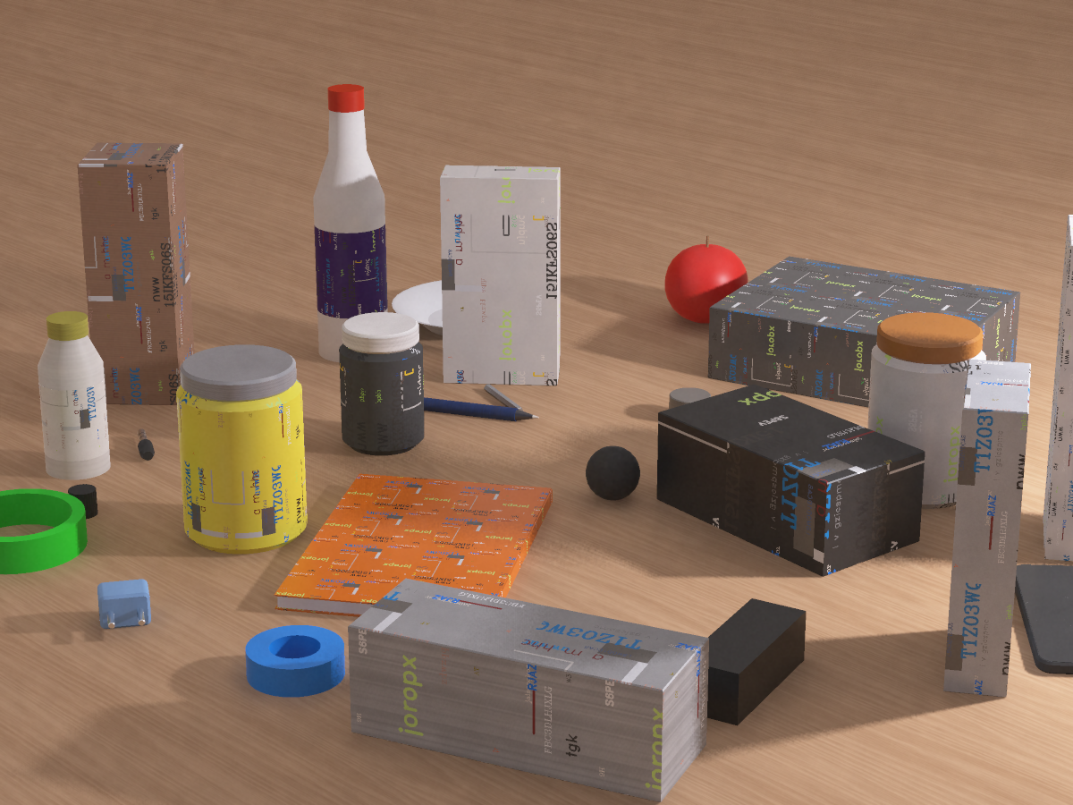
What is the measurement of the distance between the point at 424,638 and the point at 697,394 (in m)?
0.57

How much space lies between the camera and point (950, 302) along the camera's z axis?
6.343 ft

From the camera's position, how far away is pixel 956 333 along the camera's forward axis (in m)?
1.67

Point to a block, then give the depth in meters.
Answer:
(752, 657), 1.392 meters

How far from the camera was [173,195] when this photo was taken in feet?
6.07

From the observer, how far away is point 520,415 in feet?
6.06

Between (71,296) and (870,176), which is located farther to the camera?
(870,176)

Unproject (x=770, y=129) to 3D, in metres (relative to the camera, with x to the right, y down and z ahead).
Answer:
(0.276, -0.322, 2.748)

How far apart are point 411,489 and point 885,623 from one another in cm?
37.5

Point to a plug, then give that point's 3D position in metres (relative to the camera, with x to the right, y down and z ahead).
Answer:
(145, 445), at (-0.298, 0.033, 1.776)

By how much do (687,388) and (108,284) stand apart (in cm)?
46.8

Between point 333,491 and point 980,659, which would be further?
point 333,491

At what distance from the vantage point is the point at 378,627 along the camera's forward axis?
134.9cm

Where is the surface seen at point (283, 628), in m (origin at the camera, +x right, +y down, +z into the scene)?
(-0.159, 0.142, 1.464)

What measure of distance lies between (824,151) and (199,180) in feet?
2.31

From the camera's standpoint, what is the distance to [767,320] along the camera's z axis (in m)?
1.90

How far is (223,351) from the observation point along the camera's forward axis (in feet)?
5.34

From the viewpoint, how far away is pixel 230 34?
3264mm

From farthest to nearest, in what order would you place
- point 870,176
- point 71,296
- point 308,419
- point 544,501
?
point 870,176 > point 71,296 > point 308,419 > point 544,501
